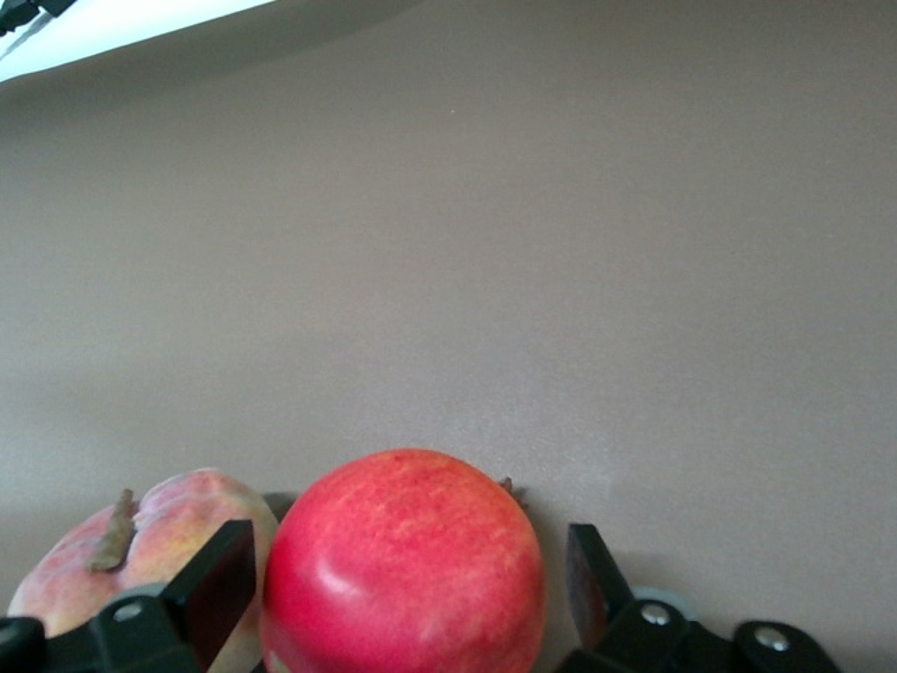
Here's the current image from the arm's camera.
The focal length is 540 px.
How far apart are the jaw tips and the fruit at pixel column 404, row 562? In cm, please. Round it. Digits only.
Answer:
4
